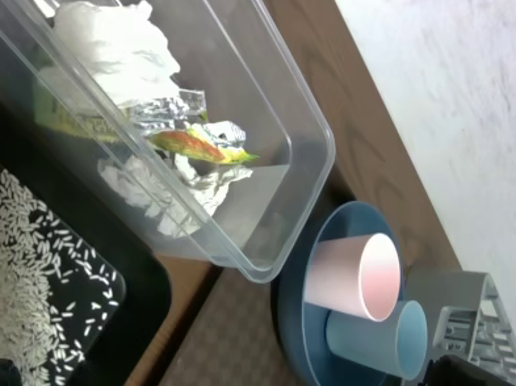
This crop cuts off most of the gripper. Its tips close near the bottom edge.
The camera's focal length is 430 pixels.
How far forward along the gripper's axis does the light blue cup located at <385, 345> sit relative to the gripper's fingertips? Estimated 238 millimeters.
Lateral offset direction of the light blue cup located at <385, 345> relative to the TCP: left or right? Going by the photo, right.
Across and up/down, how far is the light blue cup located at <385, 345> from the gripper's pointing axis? It's 153 millimeters to the right and 200 millimeters down.
